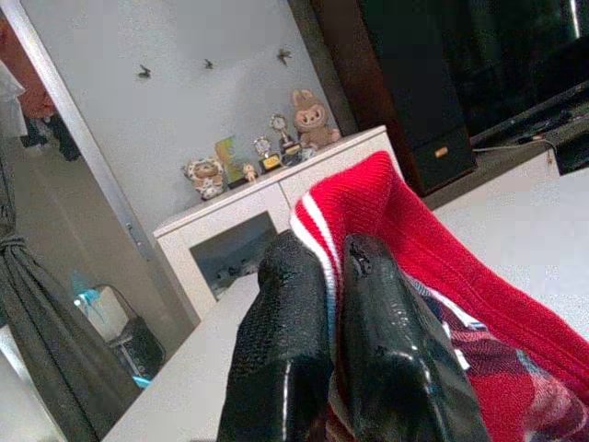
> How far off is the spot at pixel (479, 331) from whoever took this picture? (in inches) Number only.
3.9
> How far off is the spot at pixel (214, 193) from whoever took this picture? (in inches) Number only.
53.8
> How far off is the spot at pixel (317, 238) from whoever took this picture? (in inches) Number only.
3.0
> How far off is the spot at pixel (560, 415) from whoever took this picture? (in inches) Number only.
3.6
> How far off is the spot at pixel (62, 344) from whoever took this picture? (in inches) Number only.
48.5
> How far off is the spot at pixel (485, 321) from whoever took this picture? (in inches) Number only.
4.7
